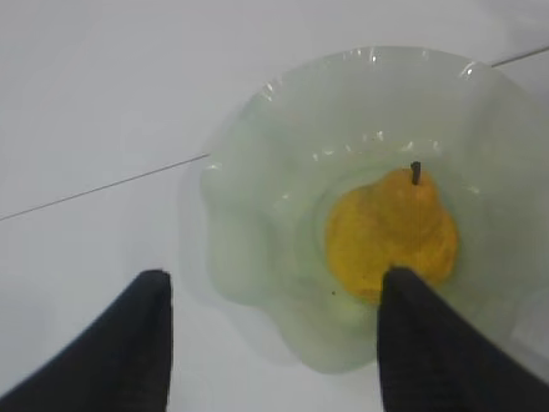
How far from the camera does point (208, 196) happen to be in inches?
15.03

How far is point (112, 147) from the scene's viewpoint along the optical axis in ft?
1.60

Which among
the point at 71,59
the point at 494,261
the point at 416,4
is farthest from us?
the point at 71,59

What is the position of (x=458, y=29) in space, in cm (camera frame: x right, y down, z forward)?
(14.8, -14.2, 48.8)

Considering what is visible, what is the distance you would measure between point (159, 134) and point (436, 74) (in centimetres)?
21.8

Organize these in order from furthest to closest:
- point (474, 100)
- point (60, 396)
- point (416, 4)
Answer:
point (416, 4)
point (474, 100)
point (60, 396)

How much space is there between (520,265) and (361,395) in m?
0.11

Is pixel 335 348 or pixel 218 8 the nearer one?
pixel 335 348

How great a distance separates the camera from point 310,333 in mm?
338

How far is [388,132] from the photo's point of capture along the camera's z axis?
0.43m

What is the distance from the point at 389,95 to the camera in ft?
1.39

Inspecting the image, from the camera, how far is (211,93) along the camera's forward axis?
0.50 metres

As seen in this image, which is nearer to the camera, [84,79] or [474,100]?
[474,100]

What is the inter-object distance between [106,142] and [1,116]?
112mm

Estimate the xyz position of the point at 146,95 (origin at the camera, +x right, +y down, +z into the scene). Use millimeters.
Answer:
(-108, -93, 512)

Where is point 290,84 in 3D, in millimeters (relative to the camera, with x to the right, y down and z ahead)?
(11, -84, 417)

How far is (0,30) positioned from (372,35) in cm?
36.4

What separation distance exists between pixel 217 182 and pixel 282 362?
0.12m

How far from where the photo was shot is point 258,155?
41.1 cm

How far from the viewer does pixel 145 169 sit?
47.1 centimetres

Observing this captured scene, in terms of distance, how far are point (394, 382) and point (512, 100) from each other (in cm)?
31.2

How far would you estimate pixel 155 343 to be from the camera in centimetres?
10.5

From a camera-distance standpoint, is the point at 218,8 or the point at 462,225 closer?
the point at 462,225
